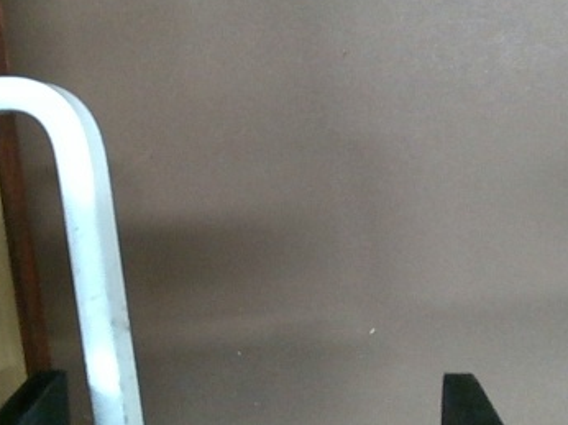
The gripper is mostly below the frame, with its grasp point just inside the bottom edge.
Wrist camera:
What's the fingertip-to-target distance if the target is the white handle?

Estimated at 8.8 cm.

